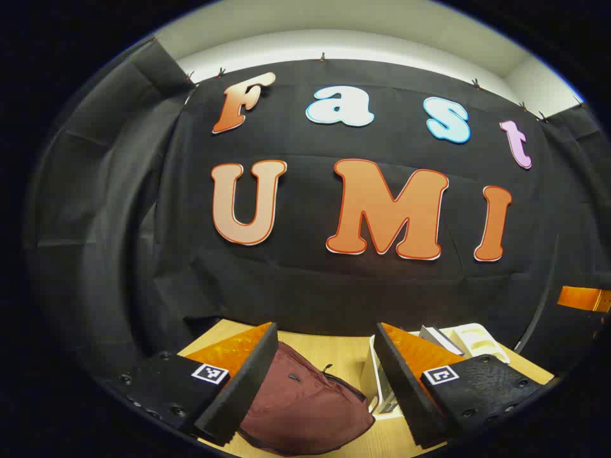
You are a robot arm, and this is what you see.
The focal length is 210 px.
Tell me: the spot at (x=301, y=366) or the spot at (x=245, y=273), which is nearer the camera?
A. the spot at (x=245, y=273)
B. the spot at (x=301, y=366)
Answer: B.
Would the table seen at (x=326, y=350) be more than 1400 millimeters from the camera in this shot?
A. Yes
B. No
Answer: B.
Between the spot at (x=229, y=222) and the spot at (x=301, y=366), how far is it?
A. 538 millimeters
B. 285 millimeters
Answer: A.
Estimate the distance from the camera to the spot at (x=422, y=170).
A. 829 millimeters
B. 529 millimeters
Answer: B.
